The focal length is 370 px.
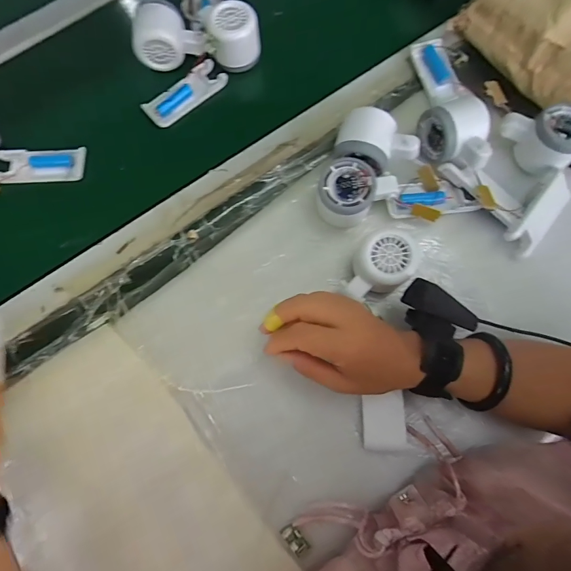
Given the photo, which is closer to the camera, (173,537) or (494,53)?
(173,537)

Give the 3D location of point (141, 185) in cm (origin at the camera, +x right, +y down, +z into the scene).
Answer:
(-22.1, -15.3, 56.3)

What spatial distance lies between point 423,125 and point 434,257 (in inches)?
5.97

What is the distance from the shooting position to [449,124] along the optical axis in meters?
0.375

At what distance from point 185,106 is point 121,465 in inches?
16.22

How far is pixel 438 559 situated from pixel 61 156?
0.535 m

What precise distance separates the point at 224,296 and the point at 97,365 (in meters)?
0.142

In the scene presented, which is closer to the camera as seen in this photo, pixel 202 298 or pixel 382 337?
pixel 382 337

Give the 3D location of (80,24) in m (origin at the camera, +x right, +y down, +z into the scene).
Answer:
(-0.275, -0.351, 0.496)

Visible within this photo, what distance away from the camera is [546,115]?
15.10 inches

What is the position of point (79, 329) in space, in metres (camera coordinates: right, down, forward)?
(-0.220, 0.047, 0.394)

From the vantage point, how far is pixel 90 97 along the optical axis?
1.704 feet

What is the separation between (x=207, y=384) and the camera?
37.4cm

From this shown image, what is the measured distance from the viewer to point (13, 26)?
0.501 m

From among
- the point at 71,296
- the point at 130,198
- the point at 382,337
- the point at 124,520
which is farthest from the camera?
the point at 130,198

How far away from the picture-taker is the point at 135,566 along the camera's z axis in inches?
13.12

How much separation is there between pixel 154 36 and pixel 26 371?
40.4 centimetres

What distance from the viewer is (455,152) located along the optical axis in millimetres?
388

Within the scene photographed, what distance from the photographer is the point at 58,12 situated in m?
0.505

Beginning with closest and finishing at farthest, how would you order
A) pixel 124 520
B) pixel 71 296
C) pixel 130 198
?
pixel 124 520 < pixel 71 296 < pixel 130 198

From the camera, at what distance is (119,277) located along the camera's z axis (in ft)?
1.333

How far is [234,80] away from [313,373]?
40.0 cm

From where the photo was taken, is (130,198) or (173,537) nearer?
(173,537)
